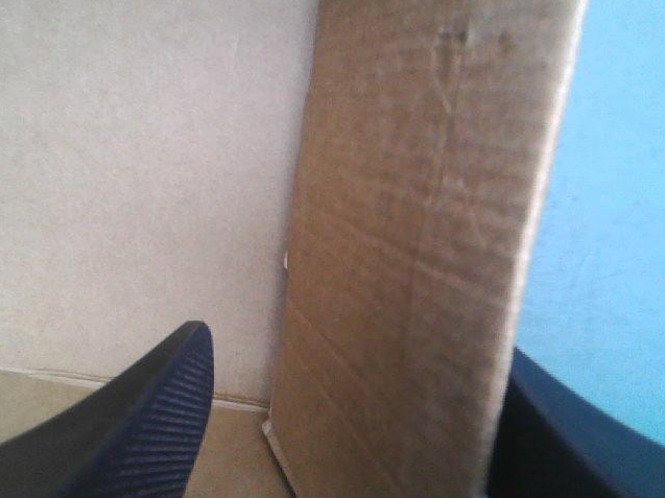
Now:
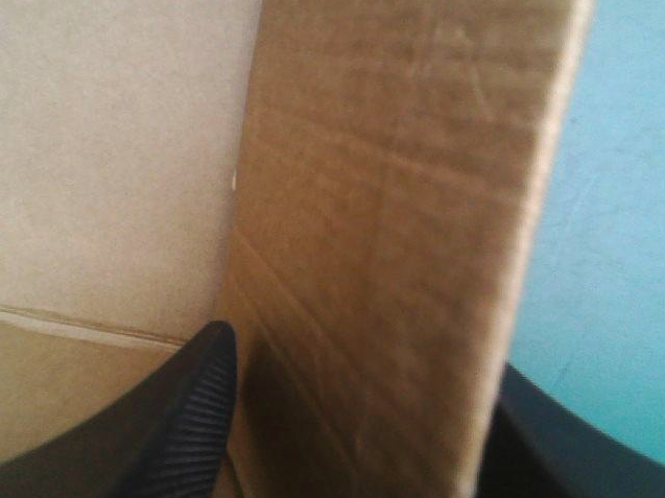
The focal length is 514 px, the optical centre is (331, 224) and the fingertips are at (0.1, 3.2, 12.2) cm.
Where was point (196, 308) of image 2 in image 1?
[253, 369]
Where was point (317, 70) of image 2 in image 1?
[354, 186]
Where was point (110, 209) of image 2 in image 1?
[176, 288]
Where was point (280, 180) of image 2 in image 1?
[328, 267]
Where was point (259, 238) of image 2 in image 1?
[312, 312]
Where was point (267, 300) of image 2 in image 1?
[322, 364]
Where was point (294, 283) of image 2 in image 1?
[345, 352]
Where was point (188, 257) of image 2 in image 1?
[243, 325]
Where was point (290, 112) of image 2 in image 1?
[334, 214]
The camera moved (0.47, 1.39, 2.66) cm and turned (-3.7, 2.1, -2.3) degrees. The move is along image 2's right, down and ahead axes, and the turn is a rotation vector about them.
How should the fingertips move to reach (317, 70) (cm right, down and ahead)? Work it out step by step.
Same point in image 1: (354, 186)
Lens distortion: small
Without the rotation = (354, 186) rotated by (3.7, -2.1, 2.3) degrees = (337, 153)
Parallax in y = 153 − 70 = 83 px
Pixels from centre = 153 − 224 = -71 px
Depth = (focal length × move down − pixels from centre × move ahead) / parallax = (514 × 1.39 − (-71) × 2.66) / 83 = (714.46 − (-188.86)) / 83 = 903.32 / 83 = 10.9 cm
Right of the camera = (x − centre x) × depth / focal length = (317 − 331) × 10.9 / 514 = -0.3 cm
Down from the camera = (y − centre y) × depth / focal length = (70 − 224) × 10.9 / 514 = -3.3 cm
Offset = (right, down, depth) − fingertips = (-0.3, -3.3, 10.9) − (0.1, 3.2, 12.2) = (-0.4, -6.5, -1.3) cm
Between the fingers? no
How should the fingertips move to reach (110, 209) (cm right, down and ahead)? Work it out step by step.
Same point in image 1: (176, 288)
Lens distortion: small
Without the rotation = (176, 288) rotated by (3.7, -2.1, 2.3) degrees = (154, 248)
Parallax in x = 154 − 110 = 44 px
Pixels from centre = 154 − 331 = -177 px
Depth = (focal length × move right − pixels from centre × move ahead) / parallax = (514 × 0.47 − (-177) × 2.66) / 44 = (241.58 − (-470.82)) / 44 = 712.4 / 44 = 16.2 cm
Right of the camera = (x − centre x) × depth / focal length = (110 − 331) × 16.2 / 514 = -7.0 cm
Down from the camera = (y − centre y) × depth / focal length = (209 − 224) × 16.2 / 514 = -0.5 cm
Offset = (right, down, depth) − fingertips = (-7.0, -0.5, 16.2) − (0.1, 3.2, 12.2) = (-7.1, -3.7, 4.0) cm
Between the fingers? no
